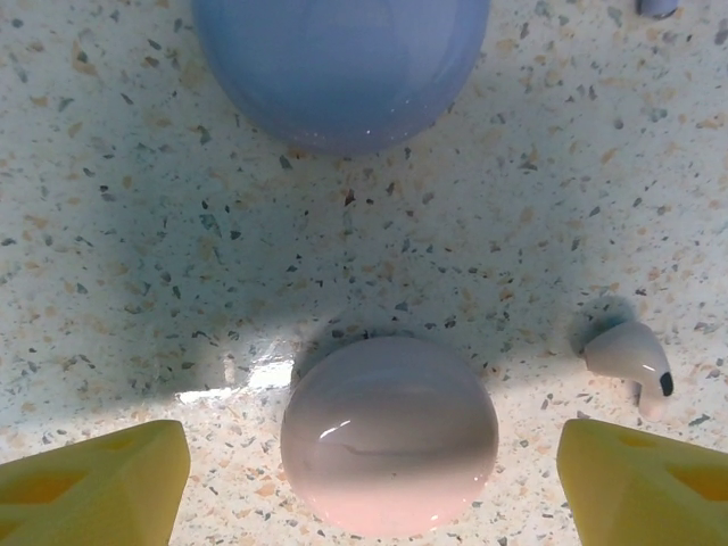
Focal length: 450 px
<question>Nudging the pink earbud seen at [628, 357] sideways with fingers on its right side in the camera's view: toward the gripper or away from the gripper?
(1) toward the gripper
(2) away from the gripper</question>
<answer>1</answer>
<question>To grab the pink earbud seen at [628, 357], should the gripper head left or right in the camera's view?
(1) right
(2) left</question>
<answer>1</answer>
